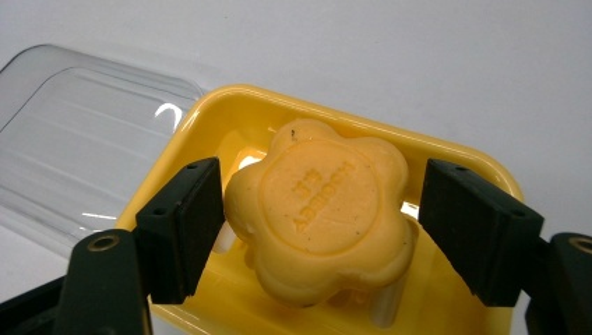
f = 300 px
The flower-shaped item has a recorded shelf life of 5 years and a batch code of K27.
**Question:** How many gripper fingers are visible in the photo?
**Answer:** Two

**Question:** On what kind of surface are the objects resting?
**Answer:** They are resting on a plain, whitish surface.

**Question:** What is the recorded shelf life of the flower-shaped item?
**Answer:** 5 years

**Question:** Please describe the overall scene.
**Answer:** Two black gripper fingers are positioned on either side of a yellow-orange, flower-shaped object with faint lettering on its top. The object is over a bright yellow tray, and a clear plastic lid or container lies to the left on a pale surface.

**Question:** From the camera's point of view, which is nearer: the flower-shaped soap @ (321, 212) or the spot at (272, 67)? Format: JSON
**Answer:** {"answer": "flower-shaped soap @ (321, 212)"}

